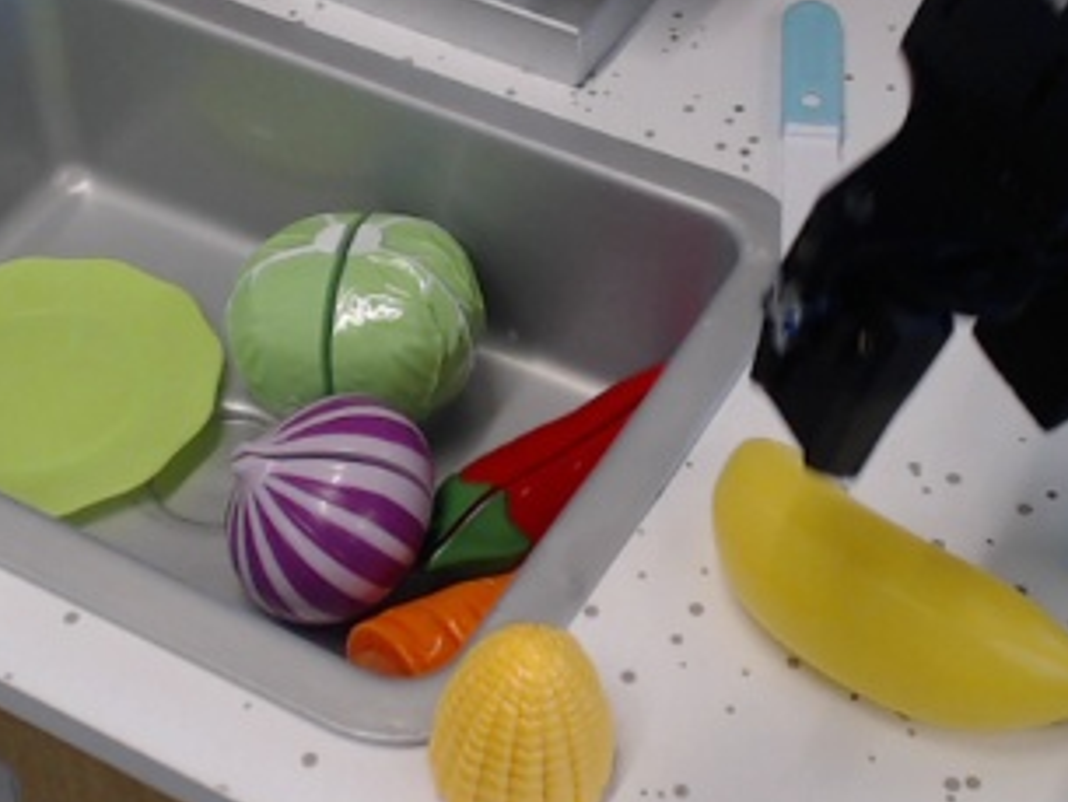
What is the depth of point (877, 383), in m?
0.346
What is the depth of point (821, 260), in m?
0.335
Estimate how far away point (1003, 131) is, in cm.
34.3
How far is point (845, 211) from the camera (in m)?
0.327
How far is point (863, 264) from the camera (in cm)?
33.9
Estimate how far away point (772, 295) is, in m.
0.345
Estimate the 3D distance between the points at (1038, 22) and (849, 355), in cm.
6.1
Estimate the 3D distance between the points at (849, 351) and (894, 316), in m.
0.013
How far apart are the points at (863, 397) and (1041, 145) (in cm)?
5.0
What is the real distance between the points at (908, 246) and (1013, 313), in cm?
8.7
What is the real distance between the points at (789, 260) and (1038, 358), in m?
0.074
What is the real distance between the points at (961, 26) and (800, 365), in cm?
6.7
